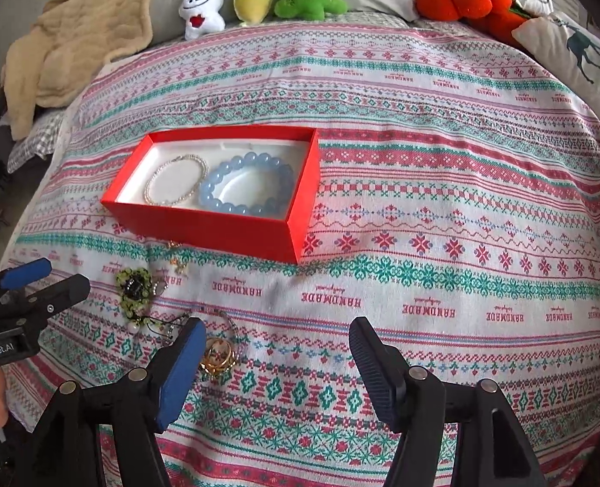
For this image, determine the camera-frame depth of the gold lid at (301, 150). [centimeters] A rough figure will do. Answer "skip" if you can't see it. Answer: skip
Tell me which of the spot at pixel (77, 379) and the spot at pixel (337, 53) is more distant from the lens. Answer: Between the spot at pixel (77, 379) and the spot at pixel (337, 53), the object deeper in the scene is the spot at pixel (337, 53).
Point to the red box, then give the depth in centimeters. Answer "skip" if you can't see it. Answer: (219, 229), 18 centimeters
